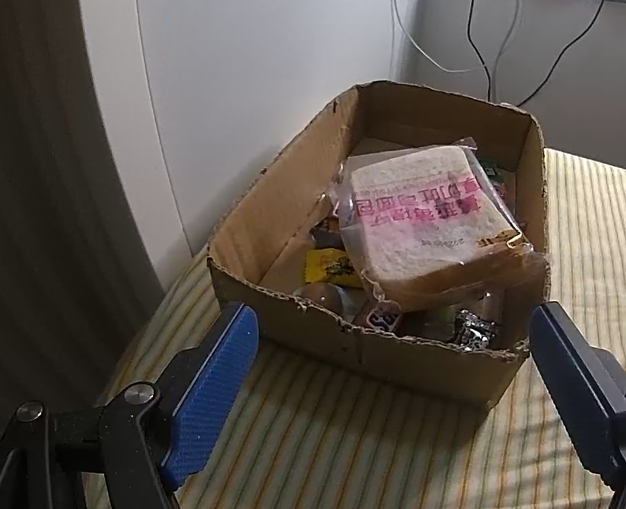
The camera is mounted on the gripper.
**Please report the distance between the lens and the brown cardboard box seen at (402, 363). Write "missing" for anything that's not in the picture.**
19 centimetres.

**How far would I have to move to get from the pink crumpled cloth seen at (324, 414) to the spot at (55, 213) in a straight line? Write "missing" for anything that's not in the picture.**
missing

